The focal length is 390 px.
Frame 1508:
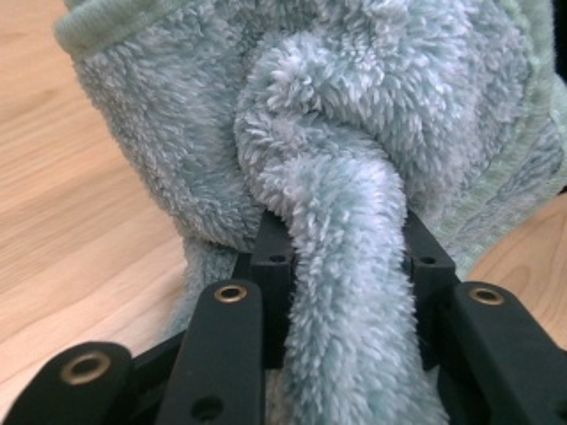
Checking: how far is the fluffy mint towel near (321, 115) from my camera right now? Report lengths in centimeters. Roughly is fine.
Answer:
9 centimeters
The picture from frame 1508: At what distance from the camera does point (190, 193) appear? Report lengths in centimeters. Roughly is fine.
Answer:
10 centimeters
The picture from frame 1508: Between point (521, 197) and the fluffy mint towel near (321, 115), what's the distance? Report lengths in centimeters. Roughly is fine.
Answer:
6 centimeters
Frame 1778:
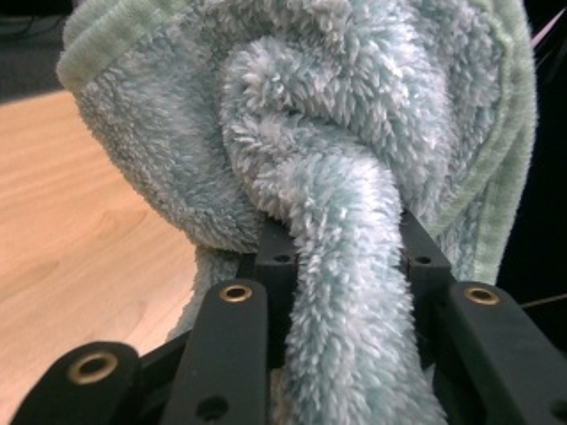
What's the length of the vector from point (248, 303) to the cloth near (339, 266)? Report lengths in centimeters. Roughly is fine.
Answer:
2 centimeters
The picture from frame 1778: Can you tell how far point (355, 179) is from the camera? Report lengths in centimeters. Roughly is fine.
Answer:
8 centimeters
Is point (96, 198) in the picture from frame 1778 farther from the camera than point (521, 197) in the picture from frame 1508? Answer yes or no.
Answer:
yes
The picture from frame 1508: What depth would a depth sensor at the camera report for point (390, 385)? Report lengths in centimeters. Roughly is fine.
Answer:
6 centimeters
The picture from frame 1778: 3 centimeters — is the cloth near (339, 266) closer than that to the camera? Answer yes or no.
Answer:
no
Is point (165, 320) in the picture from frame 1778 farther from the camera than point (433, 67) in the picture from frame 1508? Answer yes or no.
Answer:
yes
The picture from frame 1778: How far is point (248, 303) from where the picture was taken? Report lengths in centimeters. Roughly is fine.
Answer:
7 centimeters
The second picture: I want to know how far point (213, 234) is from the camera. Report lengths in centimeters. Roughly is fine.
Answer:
10 centimeters
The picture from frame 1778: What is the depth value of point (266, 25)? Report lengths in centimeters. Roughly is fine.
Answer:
9 centimeters
